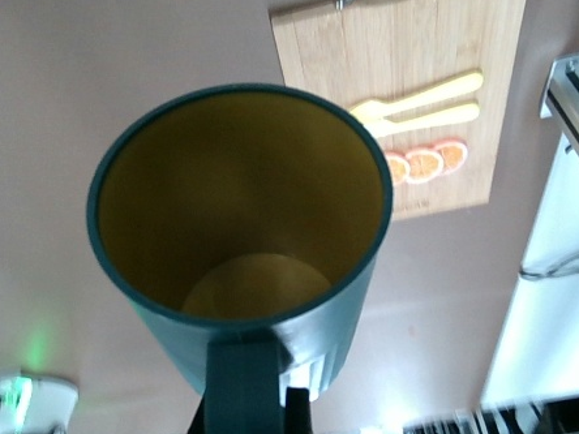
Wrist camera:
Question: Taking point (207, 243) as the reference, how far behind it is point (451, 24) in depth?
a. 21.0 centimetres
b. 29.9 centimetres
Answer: b.

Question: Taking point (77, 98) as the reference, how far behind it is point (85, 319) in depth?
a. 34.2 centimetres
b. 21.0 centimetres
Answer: a.

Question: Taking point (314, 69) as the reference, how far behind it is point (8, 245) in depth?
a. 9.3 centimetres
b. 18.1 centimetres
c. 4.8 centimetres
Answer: b.

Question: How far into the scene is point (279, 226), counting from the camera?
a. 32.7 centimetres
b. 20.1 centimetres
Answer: b.

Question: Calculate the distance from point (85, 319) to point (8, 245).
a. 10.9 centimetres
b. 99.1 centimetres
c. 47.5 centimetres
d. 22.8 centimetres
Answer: d.

